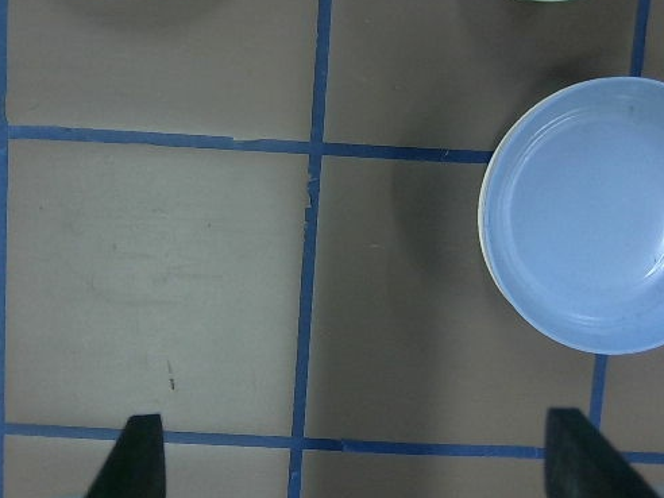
Could you estimate how far the blue plate at (x=605, y=222) is from the fingertips of the gripper in m?
0.399 meters
